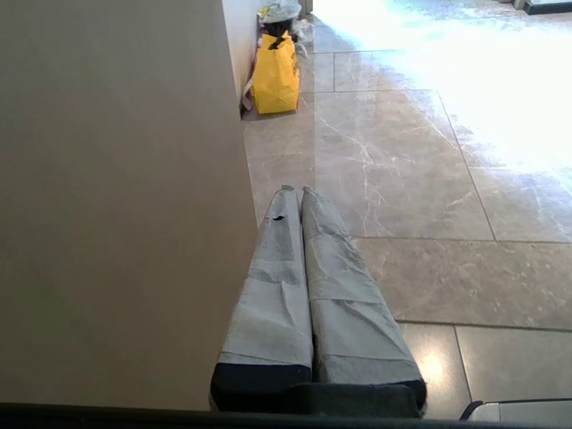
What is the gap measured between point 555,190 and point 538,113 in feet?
1.458

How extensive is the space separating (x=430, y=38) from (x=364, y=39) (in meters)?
0.319

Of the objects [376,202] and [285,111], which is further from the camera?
[285,111]

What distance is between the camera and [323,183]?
1231 mm

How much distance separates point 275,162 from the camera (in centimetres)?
132.5

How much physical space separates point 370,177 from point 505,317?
1.793 feet

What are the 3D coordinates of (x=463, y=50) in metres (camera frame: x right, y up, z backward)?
(0.821, 0.761, -1.870)

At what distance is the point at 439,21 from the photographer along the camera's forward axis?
216.8 cm

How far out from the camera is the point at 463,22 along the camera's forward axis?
2.130m

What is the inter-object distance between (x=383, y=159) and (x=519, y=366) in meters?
0.712

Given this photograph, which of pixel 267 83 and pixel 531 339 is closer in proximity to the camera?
pixel 531 339

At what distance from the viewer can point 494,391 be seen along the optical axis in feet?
2.481

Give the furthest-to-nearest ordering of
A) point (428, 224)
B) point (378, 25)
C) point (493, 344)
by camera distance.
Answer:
1. point (378, 25)
2. point (428, 224)
3. point (493, 344)

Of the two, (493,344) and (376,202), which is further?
(376,202)

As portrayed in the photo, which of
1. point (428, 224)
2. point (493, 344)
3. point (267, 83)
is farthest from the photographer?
point (267, 83)

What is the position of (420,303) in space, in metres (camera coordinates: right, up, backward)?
(0.303, -0.203, -0.901)

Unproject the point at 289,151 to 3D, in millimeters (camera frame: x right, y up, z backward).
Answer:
(8, 217, -1362)

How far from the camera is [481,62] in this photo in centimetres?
177.6

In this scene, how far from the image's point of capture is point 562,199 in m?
1.125

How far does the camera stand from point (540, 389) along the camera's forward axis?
0.756 meters

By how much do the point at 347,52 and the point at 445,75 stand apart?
0.497 metres

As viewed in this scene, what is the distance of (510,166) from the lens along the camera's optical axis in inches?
48.91

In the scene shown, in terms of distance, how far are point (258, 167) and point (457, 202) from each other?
619mm
